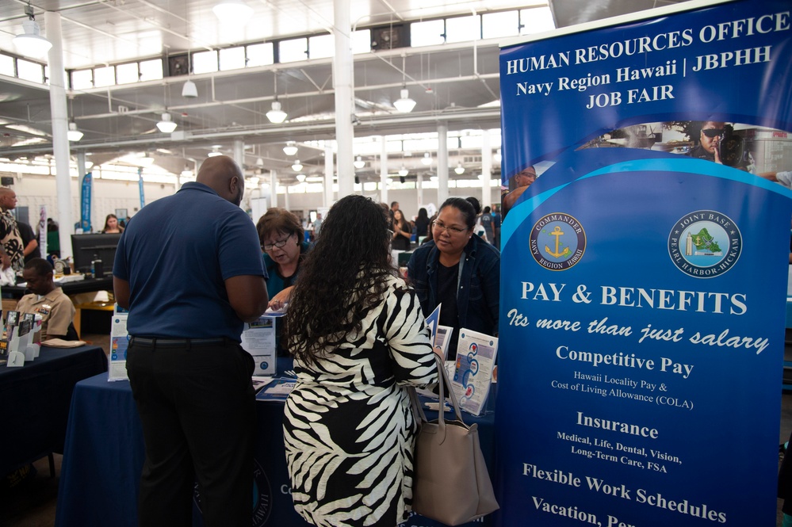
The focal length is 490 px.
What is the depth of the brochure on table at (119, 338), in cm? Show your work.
Endpoints: (115, 303), (114, 381)
Actual span ≈ 33.1 cm
Apparent span = √((115 − 114)² + (381 − 303)²) = 78 px
Depth = focal length × actual span ÷ apparent span = 490 × 33.1 ÷ 78 = 207.9 cm
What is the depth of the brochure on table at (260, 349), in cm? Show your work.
Endpoints: (264, 315), (263, 375)
Actual span ≈ 26.2 cm
Apparent span = √((264 − 263)² + (375 − 315)²) = 60 px
Depth = focal length × actual span ÷ apparent span = 490 × 26.2 ÷ 60 = 214.0 cm
